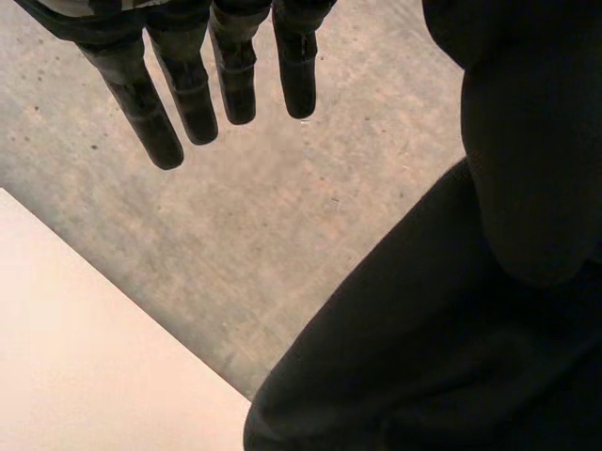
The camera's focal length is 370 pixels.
1. What distance is point [395, 107] from the camera at? [cm]
53.4
2. the depth at point [181, 284]? [cm]
51.3
3. Straight-line distance, point [181, 284] to point [167, 270]? [cm]
2.7
4. Is the camera more than 100 centimetres away from point [42, 108]? Write 1 for yes and 0 for no.
0
5. At what distance from the camera does point [167, 270] appear? [cm]
51.2
6. How far is point [42, 108] located from point [323, 117]? [cm]
38.9
